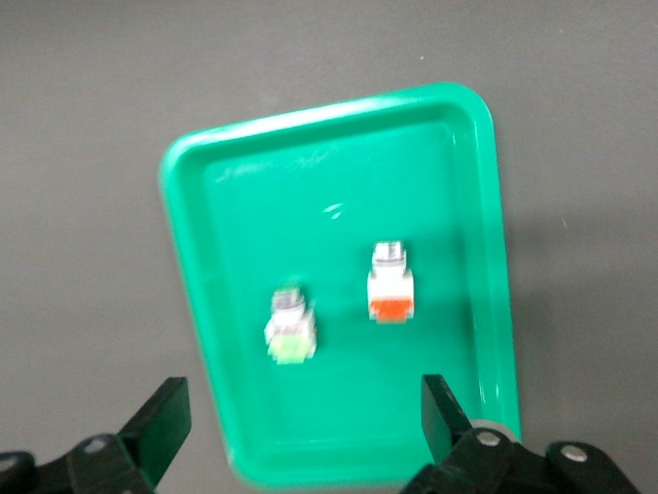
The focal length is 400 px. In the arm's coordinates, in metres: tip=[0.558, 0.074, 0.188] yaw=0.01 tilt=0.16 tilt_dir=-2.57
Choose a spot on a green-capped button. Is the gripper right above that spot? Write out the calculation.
Green-capped button: at (289, 330)
Where the gripper would land: (350, 282)
Gap right in the picture ~ -0.050 m
Gap up in the picture ~ -0.035 m
Picture right, in the arm's axes = (cos(yaw), sin(yaw)) = (cos(0.01), sin(0.01)) = (1.000, 0.010)
Picture up, in the arm's axes = (-sin(yaw), cos(yaw)) = (-0.010, 1.000)
Move = gap right * picture right + gap up * picture up = -0.050 * (1.000, 0.010) + (-0.035) * (-0.010, 1.000) = (-0.050, -0.036) m
Goal = tip + move = (0.558, 0.074) + (-0.050, -0.036) = (0.508, 0.038) m
Distance to move = sqrt((-0.050)**2 + (-0.036)**2) = 0.062 m
Lined up (within 0.02 m)? 0.062 >= 0.02, so no
